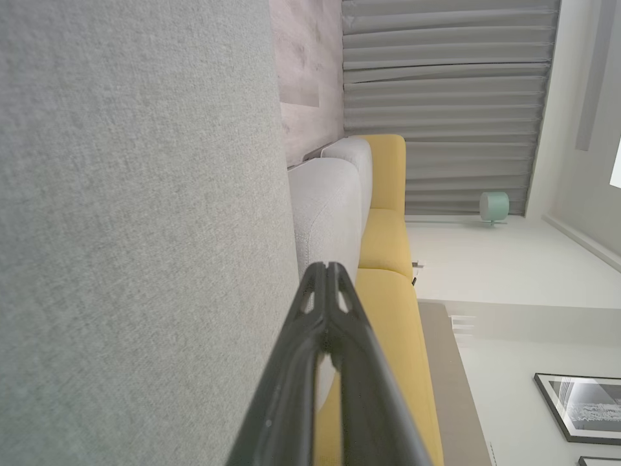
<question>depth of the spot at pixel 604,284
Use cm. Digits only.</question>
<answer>198.4</answer>
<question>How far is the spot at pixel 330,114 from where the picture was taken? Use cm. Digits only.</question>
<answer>267.7</answer>
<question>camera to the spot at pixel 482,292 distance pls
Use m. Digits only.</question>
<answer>1.990</answer>
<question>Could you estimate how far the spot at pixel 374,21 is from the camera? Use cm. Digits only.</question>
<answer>316.2</answer>
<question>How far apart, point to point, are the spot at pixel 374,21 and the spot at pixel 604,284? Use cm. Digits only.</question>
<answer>304.1</answer>
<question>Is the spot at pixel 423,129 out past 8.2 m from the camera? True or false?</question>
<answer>False.</answer>
